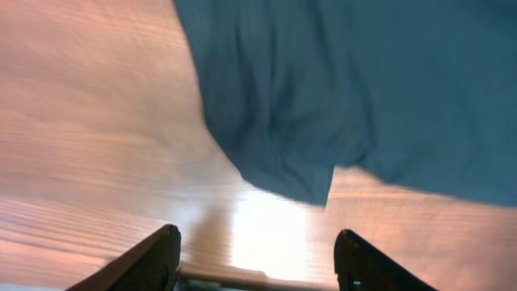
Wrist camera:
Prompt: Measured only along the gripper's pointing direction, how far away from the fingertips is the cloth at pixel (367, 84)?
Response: Around 296 millimeters to go.

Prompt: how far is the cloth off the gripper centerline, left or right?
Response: 150 millimeters to the right or so.

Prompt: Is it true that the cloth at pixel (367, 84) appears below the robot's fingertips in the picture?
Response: No.

